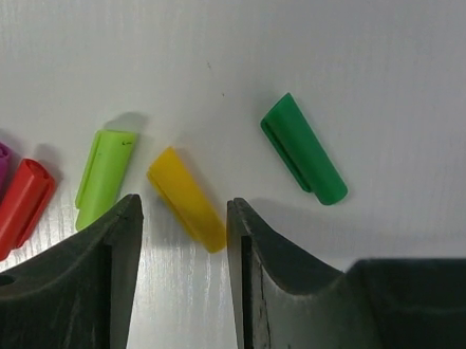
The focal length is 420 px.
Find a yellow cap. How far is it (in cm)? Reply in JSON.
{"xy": [185, 198], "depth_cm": 15.1}
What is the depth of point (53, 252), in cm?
9.3
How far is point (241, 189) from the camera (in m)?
0.156
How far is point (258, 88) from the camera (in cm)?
14.9
